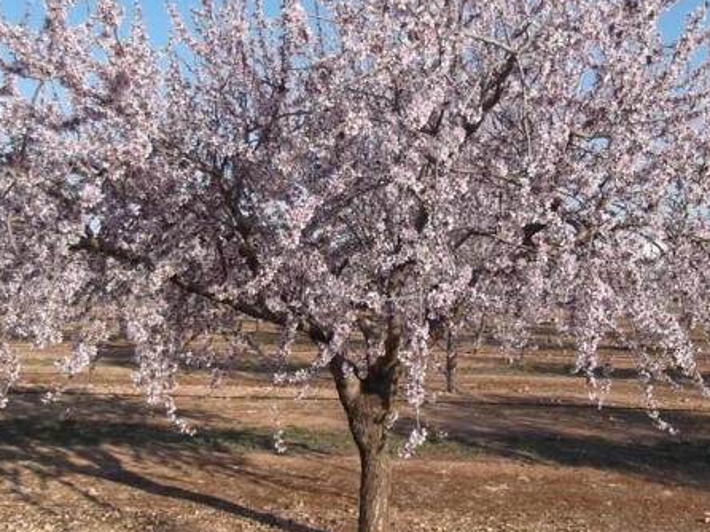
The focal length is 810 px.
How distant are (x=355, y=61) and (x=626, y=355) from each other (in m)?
30.0

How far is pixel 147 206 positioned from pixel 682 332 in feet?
17.4

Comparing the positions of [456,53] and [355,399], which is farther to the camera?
[355,399]

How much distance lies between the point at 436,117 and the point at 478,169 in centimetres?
63

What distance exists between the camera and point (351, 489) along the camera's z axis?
12.5 meters

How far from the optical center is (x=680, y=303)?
819cm

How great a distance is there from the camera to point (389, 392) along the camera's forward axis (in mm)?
9208

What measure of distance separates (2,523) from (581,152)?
331 inches

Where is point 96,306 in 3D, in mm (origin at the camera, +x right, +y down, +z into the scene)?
(-2882, 450, 9078)

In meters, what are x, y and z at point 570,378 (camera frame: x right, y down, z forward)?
(7.42, 3.86, 27.76)

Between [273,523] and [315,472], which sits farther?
[315,472]

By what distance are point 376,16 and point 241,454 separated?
998cm

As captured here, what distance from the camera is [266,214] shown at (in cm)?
830

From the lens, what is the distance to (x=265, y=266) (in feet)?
25.1

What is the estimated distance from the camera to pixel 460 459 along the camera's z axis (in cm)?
1471

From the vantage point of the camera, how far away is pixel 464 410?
20497 millimetres

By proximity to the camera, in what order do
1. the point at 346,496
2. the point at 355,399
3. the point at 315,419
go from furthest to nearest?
the point at 315,419 → the point at 346,496 → the point at 355,399

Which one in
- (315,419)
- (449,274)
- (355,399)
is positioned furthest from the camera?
(315,419)

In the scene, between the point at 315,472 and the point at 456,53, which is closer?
the point at 456,53

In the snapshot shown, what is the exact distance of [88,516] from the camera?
10.7 meters

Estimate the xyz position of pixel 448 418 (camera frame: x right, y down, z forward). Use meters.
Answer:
(2.21, 3.60, 19.21)

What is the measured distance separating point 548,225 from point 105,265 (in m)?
4.69

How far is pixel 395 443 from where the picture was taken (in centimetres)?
1539
